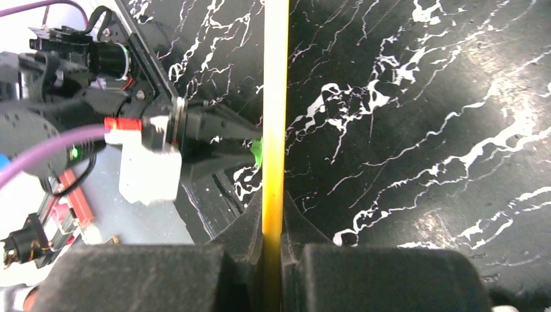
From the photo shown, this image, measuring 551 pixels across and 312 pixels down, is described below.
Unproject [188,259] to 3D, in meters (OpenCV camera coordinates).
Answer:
(-0.010, 0.012, 0.033)

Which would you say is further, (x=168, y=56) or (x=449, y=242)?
(x=168, y=56)

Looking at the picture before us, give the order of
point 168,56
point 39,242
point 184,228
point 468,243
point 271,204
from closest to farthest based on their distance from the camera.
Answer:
point 271,204 < point 468,243 < point 168,56 < point 184,228 < point 39,242

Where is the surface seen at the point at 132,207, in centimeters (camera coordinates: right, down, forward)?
(-31.1, 10.4, 60.7)

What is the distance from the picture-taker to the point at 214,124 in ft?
0.892

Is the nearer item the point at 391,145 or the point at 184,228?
the point at 391,145

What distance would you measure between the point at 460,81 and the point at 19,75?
0.401 metres

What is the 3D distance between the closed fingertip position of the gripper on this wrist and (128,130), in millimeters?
107

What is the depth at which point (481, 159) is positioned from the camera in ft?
0.817

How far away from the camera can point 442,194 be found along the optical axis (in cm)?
27.1

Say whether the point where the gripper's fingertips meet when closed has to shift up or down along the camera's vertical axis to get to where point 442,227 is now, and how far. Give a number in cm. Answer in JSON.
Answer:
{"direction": "down", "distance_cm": 5.0}

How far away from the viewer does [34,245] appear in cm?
87.5

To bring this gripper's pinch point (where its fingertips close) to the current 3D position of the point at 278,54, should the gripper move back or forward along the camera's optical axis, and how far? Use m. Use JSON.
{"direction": "back", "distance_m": 0.070}

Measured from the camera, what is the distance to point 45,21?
26.31 inches

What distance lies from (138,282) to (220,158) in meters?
0.269

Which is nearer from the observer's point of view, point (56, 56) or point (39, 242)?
point (56, 56)

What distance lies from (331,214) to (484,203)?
0.504ft

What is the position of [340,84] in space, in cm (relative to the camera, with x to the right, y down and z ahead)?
(7.0, -8.1, 30.8)

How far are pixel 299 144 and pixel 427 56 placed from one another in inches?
6.41

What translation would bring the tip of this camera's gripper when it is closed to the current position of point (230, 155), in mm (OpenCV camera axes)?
(-42, -22, 160)

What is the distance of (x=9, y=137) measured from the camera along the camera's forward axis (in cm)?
21.2

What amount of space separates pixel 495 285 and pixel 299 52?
30.7 cm

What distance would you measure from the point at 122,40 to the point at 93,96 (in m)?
0.291

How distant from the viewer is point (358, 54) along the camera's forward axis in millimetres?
291

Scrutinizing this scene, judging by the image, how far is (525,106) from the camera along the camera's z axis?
0.226 meters

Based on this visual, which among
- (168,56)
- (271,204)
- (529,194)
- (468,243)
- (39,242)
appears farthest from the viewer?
(39,242)

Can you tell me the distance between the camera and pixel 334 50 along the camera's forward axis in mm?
305
